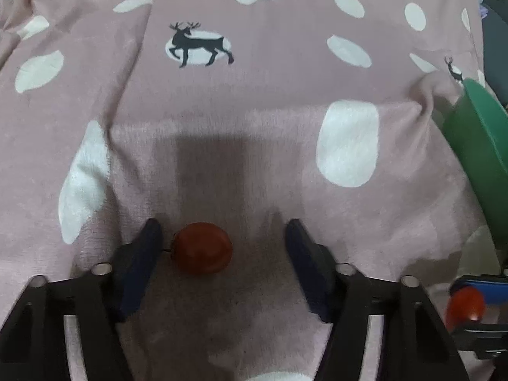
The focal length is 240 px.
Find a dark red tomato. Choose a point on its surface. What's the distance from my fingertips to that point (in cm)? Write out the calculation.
Where the fingertips would meet: pixel (223, 222), depth ≈ 13.1 cm
Dark red tomato: pixel (201, 247), depth ≈ 10.3 cm
Ahead = object depth − fingertip depth = 10.3 − 13.1 = -2.8 cm
Right of the fingertips ≈ -1.0 cm
Down from the fingertips ≈ 0.5 cm
Total distance = √(ahead² + right² + down²) = √((-2.8)² + (-1.0)² + 0.5²) = 3.0 cm
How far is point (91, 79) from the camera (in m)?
0.184
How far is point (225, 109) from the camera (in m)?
0.166
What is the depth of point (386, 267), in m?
0.117
